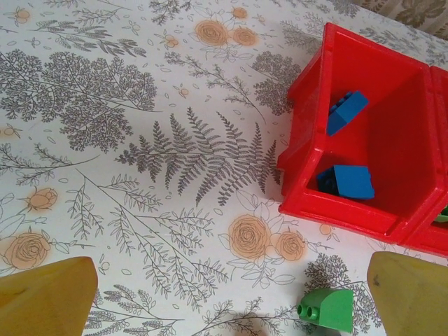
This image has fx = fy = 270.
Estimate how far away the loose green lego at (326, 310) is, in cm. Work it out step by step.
Physical size ≈ 4.4 cm
Endpoints: (297, 309), (353, 311)
Size in the image = √((353 - 297)² + (311 - 309)²) = 56 px
Depth = focal length × physical size / size in the image = 270 × 4.4 / 56 = 21.2 cm
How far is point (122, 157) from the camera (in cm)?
24.6
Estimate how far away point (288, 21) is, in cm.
36.6
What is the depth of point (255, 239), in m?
0.249
